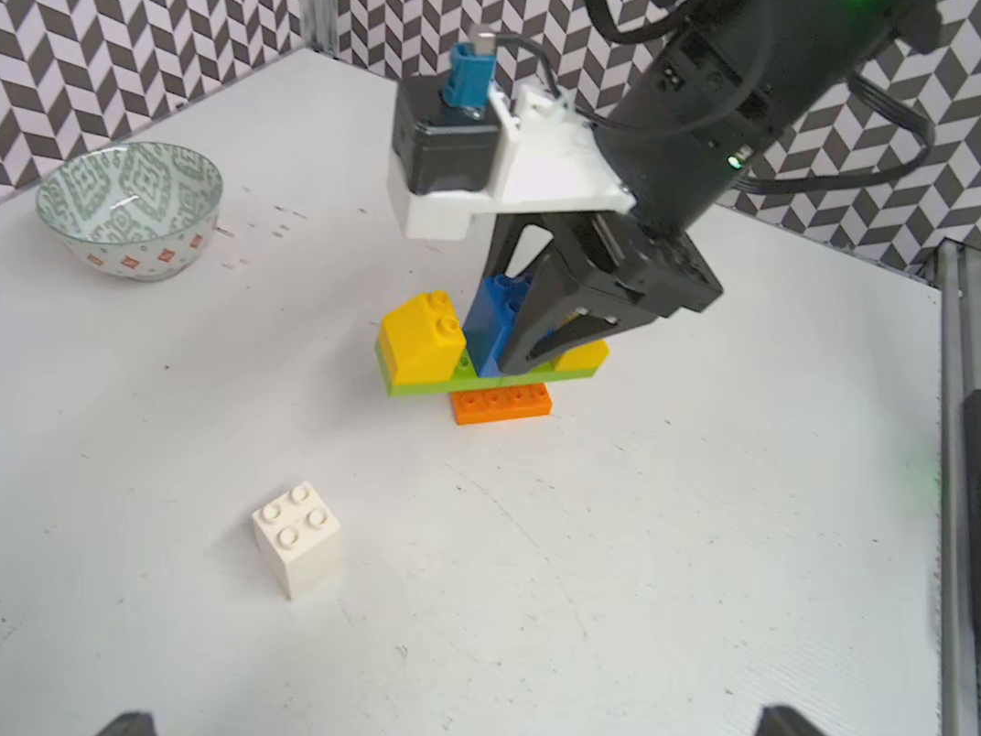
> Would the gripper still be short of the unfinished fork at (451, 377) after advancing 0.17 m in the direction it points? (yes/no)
yes
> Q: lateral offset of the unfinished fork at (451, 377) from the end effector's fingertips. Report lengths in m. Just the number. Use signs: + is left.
-0.019
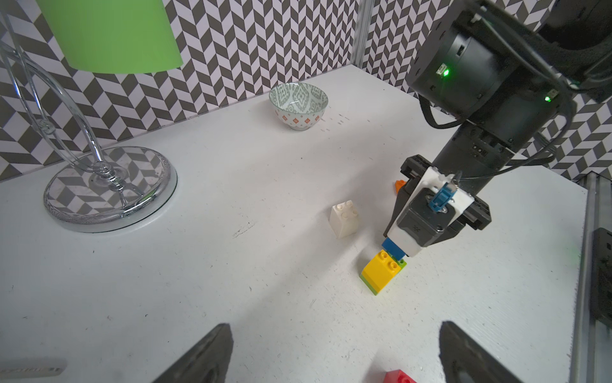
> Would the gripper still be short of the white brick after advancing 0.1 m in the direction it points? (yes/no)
yes
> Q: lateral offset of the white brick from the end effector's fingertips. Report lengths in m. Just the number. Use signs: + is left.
-0.030
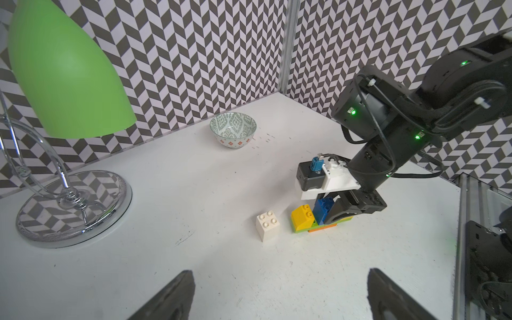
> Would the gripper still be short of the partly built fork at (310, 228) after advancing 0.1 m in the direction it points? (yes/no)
yes
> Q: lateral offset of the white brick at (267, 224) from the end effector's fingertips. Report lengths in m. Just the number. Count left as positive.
+0.003
